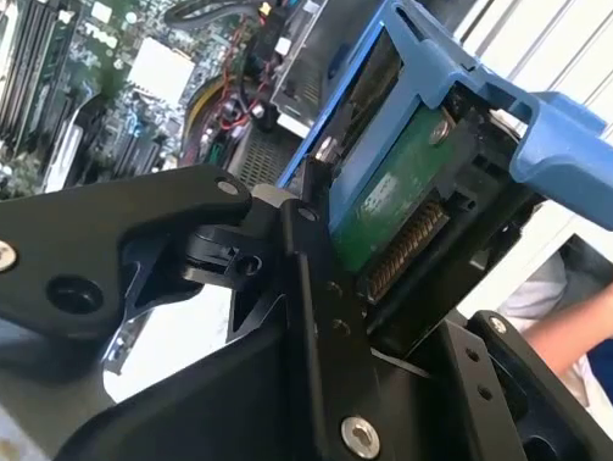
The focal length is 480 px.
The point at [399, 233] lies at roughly 0.101 metres from the camera.
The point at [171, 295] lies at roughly 0.111 metres from the camera.
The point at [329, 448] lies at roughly 0.064 metres from the camera.
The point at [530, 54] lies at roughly 0.413 metres from the camera.
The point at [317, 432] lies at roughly 0.066 metres from the camera.
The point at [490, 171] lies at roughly 0.086 metres from the camera.
